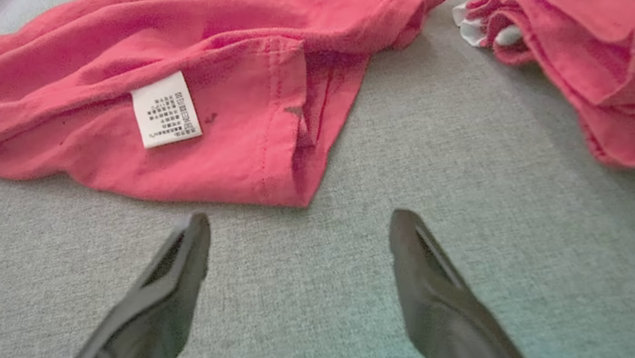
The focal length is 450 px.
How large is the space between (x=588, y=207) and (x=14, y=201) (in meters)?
0.246

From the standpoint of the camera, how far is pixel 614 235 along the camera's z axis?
15.5 cm

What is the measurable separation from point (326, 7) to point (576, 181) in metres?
0.140

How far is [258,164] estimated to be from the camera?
0.595ft

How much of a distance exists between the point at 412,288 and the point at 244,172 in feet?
0.356

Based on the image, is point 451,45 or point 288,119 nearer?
point 288,119

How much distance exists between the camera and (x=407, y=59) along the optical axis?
23.7cm

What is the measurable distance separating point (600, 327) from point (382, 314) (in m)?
0.062

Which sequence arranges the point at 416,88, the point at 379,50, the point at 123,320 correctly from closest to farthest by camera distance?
the point at 123,320, the point at 416,88, the point at 379,50

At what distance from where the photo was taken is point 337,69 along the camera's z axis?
229 mm

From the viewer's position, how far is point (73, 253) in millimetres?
183

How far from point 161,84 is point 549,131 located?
0.168m

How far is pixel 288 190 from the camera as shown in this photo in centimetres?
17.4

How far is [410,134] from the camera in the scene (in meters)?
0.198

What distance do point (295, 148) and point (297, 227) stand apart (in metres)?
0.038

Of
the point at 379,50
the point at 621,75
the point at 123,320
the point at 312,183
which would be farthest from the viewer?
the point at 379,50

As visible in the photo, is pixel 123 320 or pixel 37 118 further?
pixel 37 118

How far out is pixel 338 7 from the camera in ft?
0.742

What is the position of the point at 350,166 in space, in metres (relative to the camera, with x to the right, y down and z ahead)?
(0.014, -0.005, 0.190)

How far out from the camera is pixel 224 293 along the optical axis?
0.161 metres

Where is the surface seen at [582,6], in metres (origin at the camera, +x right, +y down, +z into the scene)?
(0.097, -0.063, 0.165)

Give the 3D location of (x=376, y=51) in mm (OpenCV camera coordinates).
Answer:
(32, -70, 246)

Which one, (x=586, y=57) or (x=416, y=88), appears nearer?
(x=586, y=57)
